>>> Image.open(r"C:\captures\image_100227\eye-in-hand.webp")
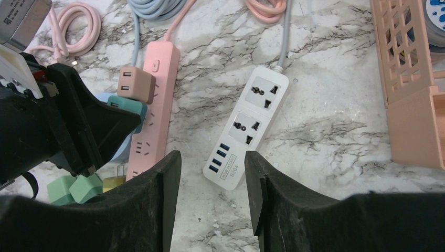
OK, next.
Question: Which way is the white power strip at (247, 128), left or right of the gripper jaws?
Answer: right

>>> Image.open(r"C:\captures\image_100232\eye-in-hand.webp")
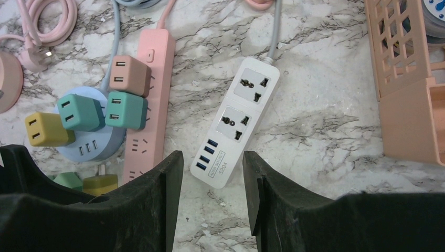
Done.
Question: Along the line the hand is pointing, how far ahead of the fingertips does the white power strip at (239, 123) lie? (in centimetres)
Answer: 9.3

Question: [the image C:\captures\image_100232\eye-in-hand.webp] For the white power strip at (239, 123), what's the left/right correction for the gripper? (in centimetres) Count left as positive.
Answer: -2.5

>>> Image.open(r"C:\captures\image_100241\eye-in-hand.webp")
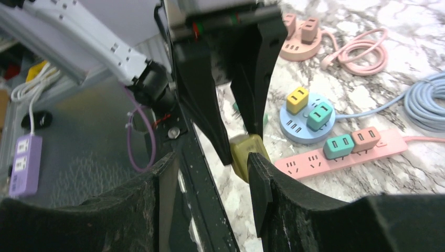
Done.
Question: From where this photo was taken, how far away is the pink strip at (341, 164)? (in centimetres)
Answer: 40.7

